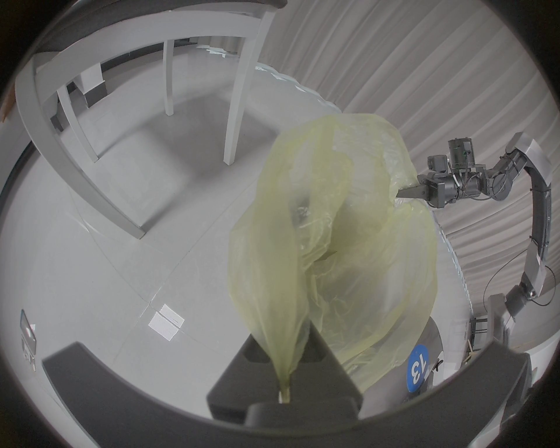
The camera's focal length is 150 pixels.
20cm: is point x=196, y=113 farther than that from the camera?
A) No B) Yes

B)

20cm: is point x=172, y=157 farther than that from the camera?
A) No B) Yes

B)

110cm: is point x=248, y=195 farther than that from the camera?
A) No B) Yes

A)

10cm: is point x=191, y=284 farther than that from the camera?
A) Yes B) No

A)

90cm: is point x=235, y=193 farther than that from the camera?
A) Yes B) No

B)

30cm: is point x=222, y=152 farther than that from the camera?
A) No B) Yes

B)

